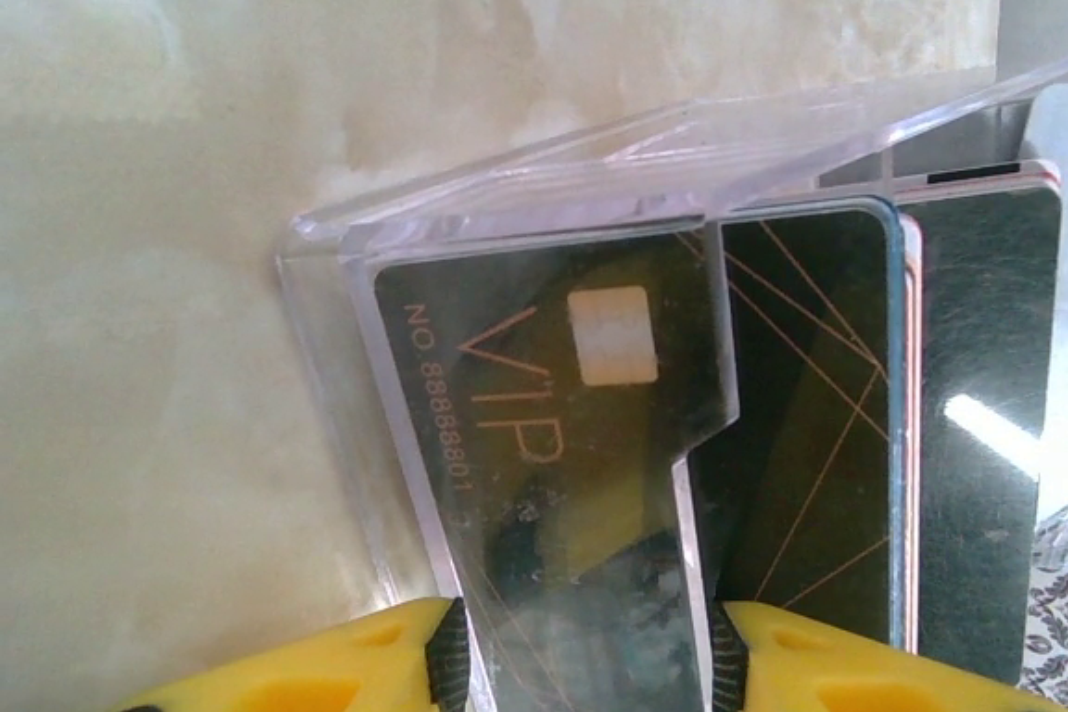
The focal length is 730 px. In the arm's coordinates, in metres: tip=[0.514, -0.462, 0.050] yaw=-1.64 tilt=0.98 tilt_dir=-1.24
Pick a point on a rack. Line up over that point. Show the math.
Rack: pixel (559, 197)
Where the gripper would land: (587, 635)
Error right in the picture: about -0.009 m
Error up in the picture: about 0.054 m
Picture right, in the arm's axes = (cos(yaw), sin(yaw)) = (cos(-1.64), sin(-1.64)) = (-0.069, -0.998)
Picture up, in the arm's axes = (-sin(yaw), cos(yaw)) = (0.998, -0.069)
Move = error right * picture right + error up * picture up = -0.009 * (-0.069, -0.998) + 0.054 * (0.998, -0.069) = (0.055, 0.005) m
Target = tip + move = (0.514, -0.462) + (0.055, 0.005) = (0.569, -0.457) m
Length of the move = sqrt(0.055^2 + 0.005^2) = 0.055 m
Lined up already (within 0.02 m)? 0.055 >= 0.02, so no
